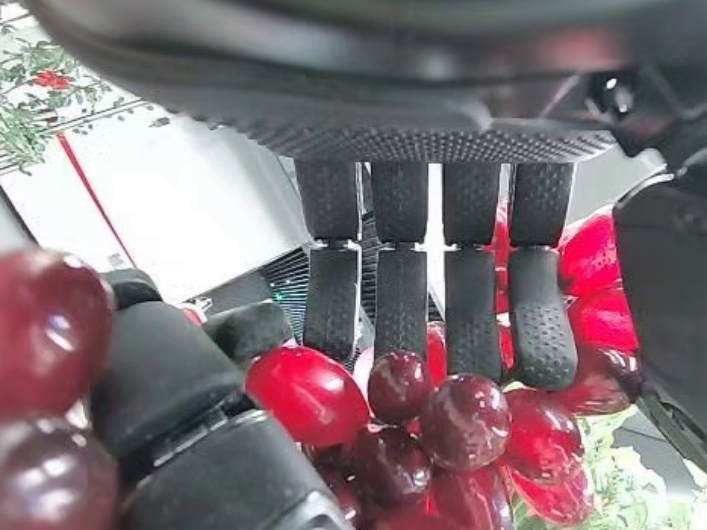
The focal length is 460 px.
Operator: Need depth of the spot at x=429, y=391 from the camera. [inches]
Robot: 4 in, roughly.
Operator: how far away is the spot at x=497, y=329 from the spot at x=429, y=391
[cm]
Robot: approx 3 cm
